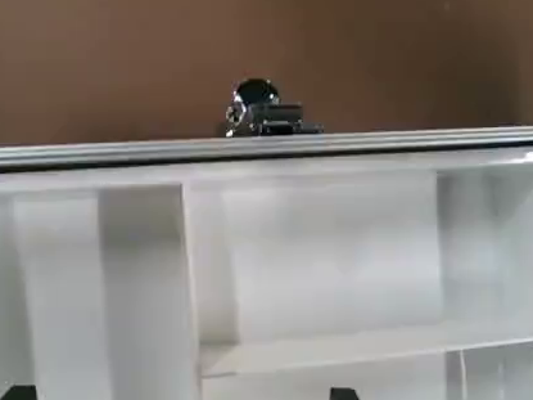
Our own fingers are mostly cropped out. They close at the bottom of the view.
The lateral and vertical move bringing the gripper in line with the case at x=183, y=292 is 4 millimeters left and 21 millimeters up.
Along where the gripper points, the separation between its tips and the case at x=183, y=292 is 47 millimeters.
